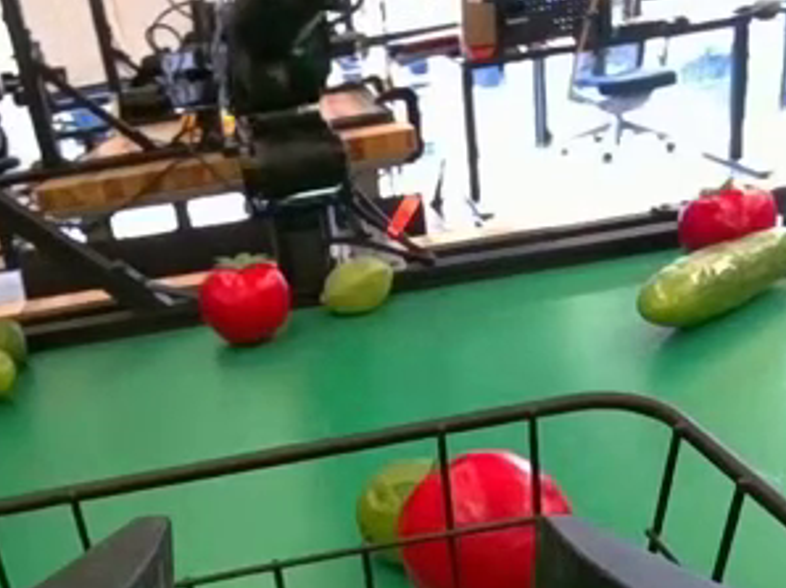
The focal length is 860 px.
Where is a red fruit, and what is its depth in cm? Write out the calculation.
Pixel: (241, 294)
Edge pixels: (201, 303), (288, 303)
Span in pixels = 288 - 201 = 87 px
Physical span ≈ 6.7 cm
Distance from the camera = focal length · physical span / span in pixels = 860 · 6.7 / 87 = 66.2 cm
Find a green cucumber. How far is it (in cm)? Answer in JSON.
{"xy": [716, 278], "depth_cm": 57.3}
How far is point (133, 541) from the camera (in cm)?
9.6
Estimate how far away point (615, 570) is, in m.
0.087
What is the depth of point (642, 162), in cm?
341.7
